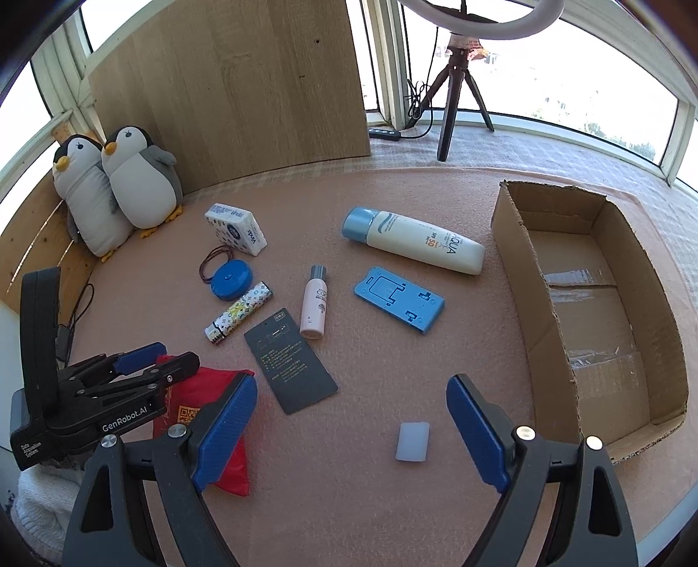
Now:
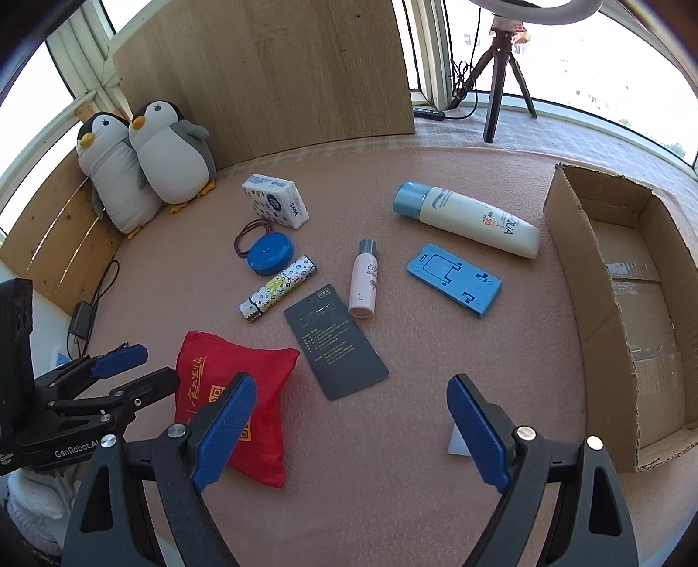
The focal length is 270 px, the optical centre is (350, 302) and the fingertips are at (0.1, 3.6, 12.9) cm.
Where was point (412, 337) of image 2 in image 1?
[359, 355]
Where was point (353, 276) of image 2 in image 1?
[304, 300]
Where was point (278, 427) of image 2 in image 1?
[242, 440]
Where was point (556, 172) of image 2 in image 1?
[501, 189]
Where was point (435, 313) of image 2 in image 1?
[380, 332]
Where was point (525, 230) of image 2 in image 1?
[469, 247]
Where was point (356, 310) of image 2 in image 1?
[307, 332]
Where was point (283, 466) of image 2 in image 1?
[247, 475]
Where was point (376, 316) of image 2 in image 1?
[326, 337]
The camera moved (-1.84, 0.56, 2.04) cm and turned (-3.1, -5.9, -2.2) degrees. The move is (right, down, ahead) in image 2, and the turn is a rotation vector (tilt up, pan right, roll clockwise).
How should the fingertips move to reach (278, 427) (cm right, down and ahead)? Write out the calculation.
Same point in image 1: (242, 440)
Lens distortion: too large to triangulate
Depth ≈ 16.5 cm
Right of the camera ≈ -4.9 cm
Down from the camera ≈ 8.5 cm
From the fingertips = (right, down, depth) - fingertips = (-4.9, 8.5, 16.5) - (0.1, 3.6, 12.9) = (-5.0, 4.9, 3.6) cm
Is that point where the fingertips would close? no
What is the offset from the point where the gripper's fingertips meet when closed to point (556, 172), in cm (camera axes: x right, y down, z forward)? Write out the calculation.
Same point in image 1: (501, 189)
Lens distortion: too large to triangulate
Depth ≈ 16.9 cm
Right of the camera ≈ 18.7 cm
Down from the camera ≈ -11.9 cm
From the fingertips = (right, down, depth) - fingertips = (18.7, -11.9, 16.9) - (0.1, 3.6, 12.9) = (18.6, -15.5, 4.0) cm
Is that point where the fingertips would close? no
